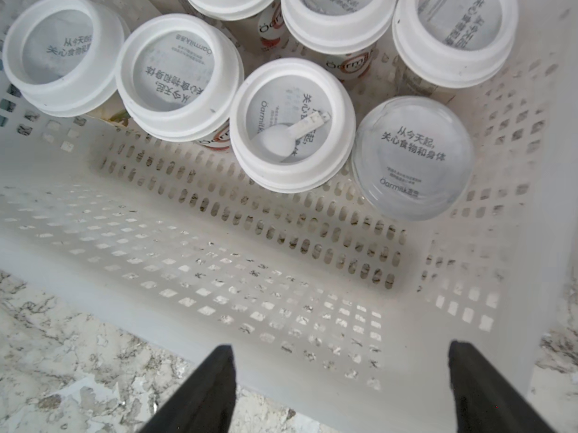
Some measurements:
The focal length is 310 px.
Across the image, toward the lid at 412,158, which way does the flat-lid yogurt cup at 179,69 need to go? Left or right?

right

Which is it in the photo: is the white basket at 340,294 to the left or to the right of the flat-lid yogurt cup?

right

Is the lid narrow enough to fit in a gripper that opens to 13 centimeters?

Yep

Does the width of the flat-lid yogurt cup fall short of 3 centimeters?

Nope

With the lid as the fixed target, is the flat-lid yogurt cup moved down or up in the image?

down

